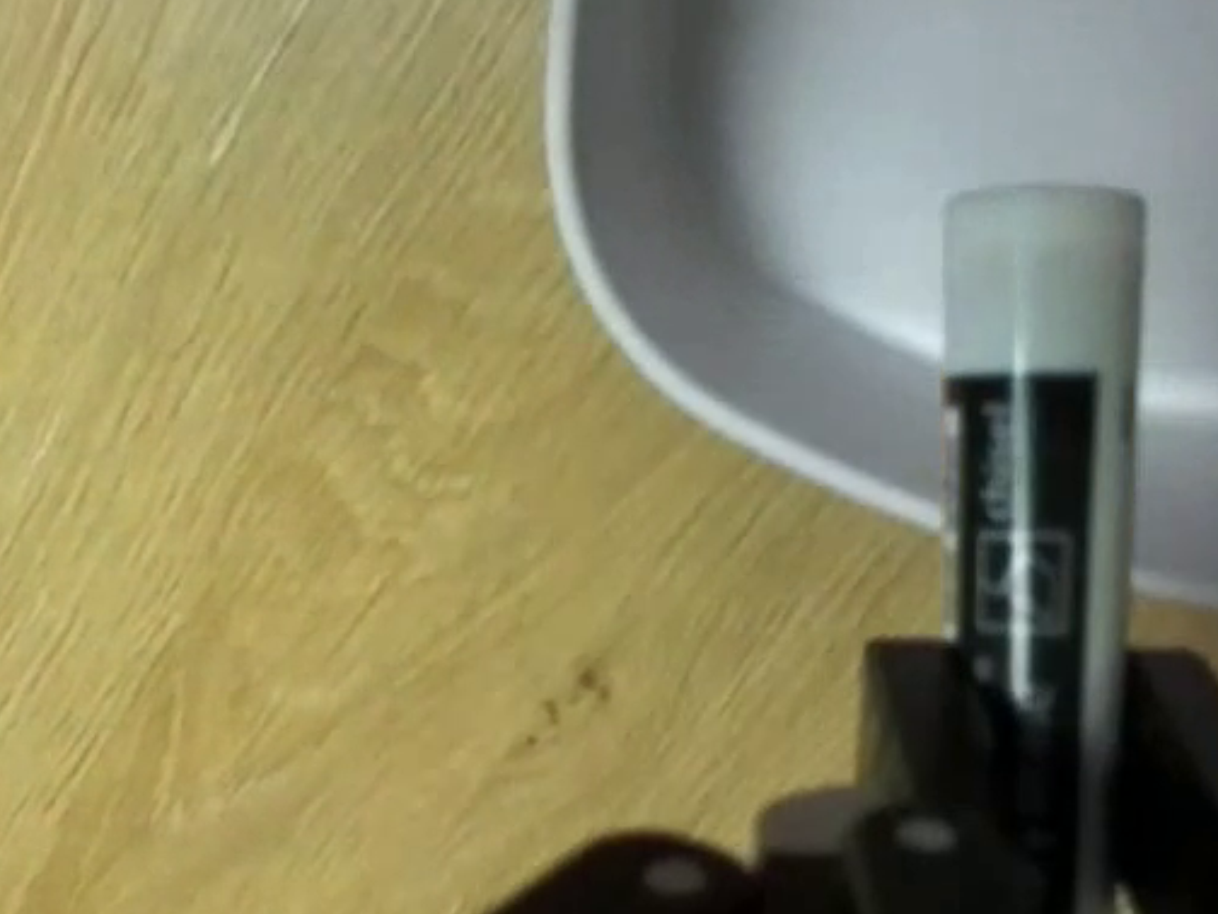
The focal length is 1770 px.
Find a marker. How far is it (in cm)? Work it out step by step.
Position in the image: (1040, 235)
Endpoints: (948, 584), (1127, 586)
Apparent span = sqrt((1127 - 948)**2 + (586 - 584)**2) = 179 px
Physical span ~ 1.6 cm
Depth = focal length * physical span / apparent span = 1770 * 1.6 / 179 = 15.8 cm
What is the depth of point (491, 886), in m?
0.369
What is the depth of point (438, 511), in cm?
33.4
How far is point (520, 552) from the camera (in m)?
0.336
